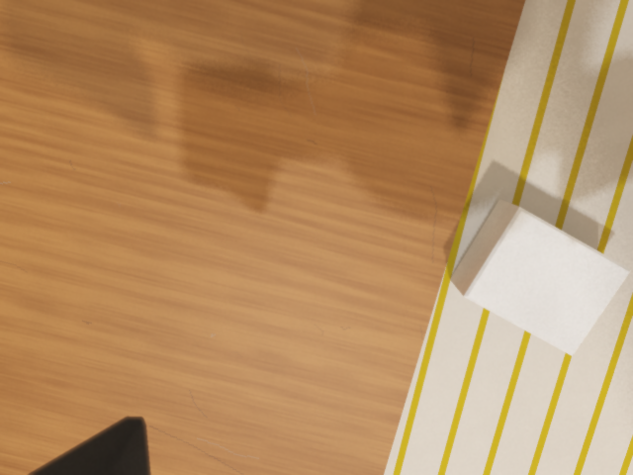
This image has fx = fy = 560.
- How far is the block @ x=538, y=277 from where the picture was taken (mm)? Return JSON.
- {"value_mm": 180}
- How far away from the viewer does the spot at pixel x=558, y=273 sit (mm)? Return JSON.
- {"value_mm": 179}
- What's the distance to the spot at pixel x=487, y=391 from the camera position (mm)? Return JSON.
- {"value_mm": 212}
- what is distance of the spot at pixel x=594, y=270 to the camera
Give it in mm. Return JSON.
- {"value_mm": 179}
- Find the real distance, not the image one, between the block @ x=538, y=277 and the spot at pixel x=325, y=337. Give it in mm. Return JSON.
- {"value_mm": 78}
